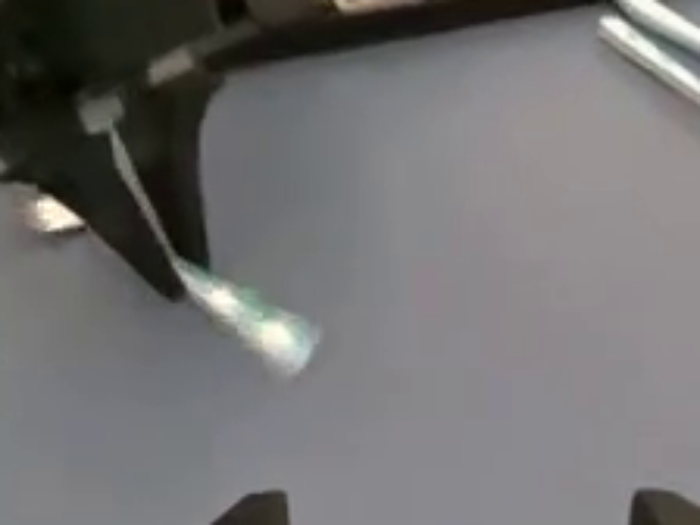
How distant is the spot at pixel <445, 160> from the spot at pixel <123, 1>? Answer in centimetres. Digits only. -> 19.8
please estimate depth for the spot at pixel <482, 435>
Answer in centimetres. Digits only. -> 34.2
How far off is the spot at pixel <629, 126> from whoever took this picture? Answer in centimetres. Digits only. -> 48.8
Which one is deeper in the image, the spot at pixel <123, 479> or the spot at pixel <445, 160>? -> spot at pixel <445, 160>
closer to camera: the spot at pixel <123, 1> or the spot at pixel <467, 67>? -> spot at pixel <123, 1>
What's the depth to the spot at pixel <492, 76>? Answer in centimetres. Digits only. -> 52.6
